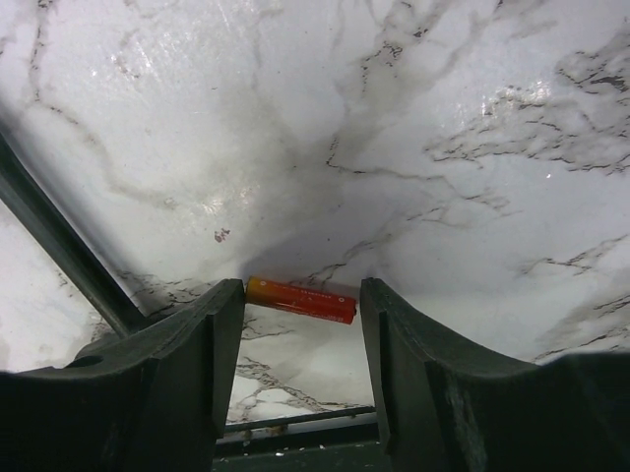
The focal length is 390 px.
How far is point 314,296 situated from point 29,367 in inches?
6.55

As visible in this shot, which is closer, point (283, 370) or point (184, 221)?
point (184, 221)

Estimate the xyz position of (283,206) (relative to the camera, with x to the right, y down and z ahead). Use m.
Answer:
(-0.012, -0.011, 0.138)

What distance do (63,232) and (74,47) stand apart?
0.063 metres

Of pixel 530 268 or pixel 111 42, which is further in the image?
pixel 530 268

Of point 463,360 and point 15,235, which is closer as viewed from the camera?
point 463,360

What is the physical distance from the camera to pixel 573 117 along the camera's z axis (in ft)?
0.369

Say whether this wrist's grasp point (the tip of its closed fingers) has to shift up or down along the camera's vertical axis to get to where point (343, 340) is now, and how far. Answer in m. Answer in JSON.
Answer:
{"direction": "down", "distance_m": 0.025}

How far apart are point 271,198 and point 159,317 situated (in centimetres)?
8.1

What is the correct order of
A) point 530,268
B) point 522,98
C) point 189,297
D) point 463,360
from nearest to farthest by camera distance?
point 463,360
point 522,98
point 530,268
point 189,297

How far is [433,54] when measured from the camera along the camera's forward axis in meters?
0.109

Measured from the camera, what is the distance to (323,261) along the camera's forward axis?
148 millimetres

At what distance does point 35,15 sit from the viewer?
0.116 meters

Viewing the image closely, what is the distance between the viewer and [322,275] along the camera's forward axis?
15.1 centimetres

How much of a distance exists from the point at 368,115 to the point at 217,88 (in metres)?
0.048

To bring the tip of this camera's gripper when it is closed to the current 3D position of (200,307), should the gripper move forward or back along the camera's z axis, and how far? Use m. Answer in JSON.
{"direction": "back", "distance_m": 0.039}

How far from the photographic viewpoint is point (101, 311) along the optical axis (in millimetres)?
154

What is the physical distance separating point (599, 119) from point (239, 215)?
11.8 cm

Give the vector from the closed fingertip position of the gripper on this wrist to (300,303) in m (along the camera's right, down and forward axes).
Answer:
(-0.001, 0.006, 0.002)

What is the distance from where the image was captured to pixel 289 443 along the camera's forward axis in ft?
0.705

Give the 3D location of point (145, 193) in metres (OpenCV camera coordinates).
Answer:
(-0.064, -0.017, 0.142)

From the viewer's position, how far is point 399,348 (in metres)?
0.085

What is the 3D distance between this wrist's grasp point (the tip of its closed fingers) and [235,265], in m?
0.028

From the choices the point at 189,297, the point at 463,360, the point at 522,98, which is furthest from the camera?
the point at 189,297

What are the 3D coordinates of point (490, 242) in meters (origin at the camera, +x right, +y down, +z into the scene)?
(0.061, 0.002, 0.136)

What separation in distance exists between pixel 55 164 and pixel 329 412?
6.35 inches

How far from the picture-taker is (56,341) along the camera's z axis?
0.622 ft
